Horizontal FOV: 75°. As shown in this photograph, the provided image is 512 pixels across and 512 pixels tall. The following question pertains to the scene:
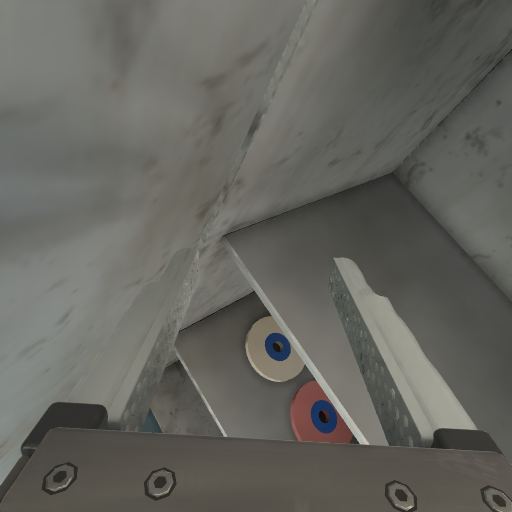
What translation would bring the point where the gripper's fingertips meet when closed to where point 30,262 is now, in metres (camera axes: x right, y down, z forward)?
(-0.129, -0.003, 0.015)

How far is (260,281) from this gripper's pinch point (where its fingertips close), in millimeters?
302

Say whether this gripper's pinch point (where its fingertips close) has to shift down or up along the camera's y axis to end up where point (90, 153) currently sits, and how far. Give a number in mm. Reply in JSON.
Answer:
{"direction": "up", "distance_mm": 56}

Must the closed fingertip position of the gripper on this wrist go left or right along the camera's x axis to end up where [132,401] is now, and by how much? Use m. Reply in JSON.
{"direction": "left", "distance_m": 0.034}

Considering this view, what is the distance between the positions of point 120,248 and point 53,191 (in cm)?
10.9

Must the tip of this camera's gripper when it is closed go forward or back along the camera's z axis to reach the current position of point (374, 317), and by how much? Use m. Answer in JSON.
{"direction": "back", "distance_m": 0.053}

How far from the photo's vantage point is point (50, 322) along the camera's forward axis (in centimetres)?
25.6

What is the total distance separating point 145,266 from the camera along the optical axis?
34.3 cm

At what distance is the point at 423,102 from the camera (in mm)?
526

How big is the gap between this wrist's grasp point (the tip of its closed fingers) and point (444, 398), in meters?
0.100

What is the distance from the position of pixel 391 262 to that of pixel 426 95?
0.276 m

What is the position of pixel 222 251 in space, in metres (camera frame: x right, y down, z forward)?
(-0.055, -0.007, 0.548)

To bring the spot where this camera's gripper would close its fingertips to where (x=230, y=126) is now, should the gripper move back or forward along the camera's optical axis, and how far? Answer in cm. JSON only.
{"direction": "forward", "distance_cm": 10.0}

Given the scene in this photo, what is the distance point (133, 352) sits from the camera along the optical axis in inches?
3.59

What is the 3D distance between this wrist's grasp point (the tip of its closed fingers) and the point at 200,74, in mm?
115

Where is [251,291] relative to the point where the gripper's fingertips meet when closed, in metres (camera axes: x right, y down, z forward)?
(-0.018, 0.099, 0.818)

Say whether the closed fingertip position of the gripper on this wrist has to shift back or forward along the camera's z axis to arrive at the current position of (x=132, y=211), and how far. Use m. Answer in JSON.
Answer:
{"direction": "forward", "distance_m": 0.068}

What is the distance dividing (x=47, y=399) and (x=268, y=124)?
1.335 ft

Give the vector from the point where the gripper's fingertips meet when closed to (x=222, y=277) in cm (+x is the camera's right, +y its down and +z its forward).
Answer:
(-7.3, 3.8, 50.8)

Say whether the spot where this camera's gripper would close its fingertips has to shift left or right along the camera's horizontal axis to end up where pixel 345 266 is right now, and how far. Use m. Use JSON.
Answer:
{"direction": "right", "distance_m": 0.037}
